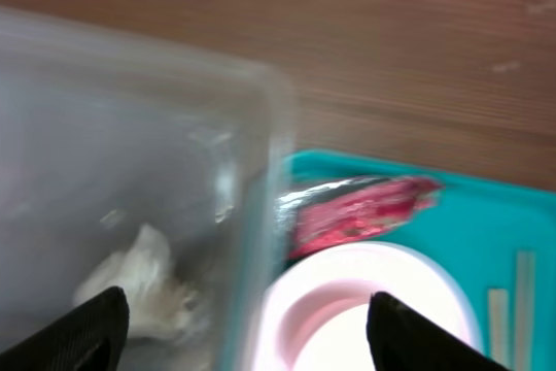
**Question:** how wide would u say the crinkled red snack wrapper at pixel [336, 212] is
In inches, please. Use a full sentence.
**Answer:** The crinkled red snack wrapper at pixel [336, 212] is roughly 1.8 inches across.

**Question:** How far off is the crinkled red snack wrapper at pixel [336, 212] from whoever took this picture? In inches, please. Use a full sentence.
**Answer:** From the lens, the crinkled red snack wrapper at pixel [336, 212] is about 9.5 inches away.

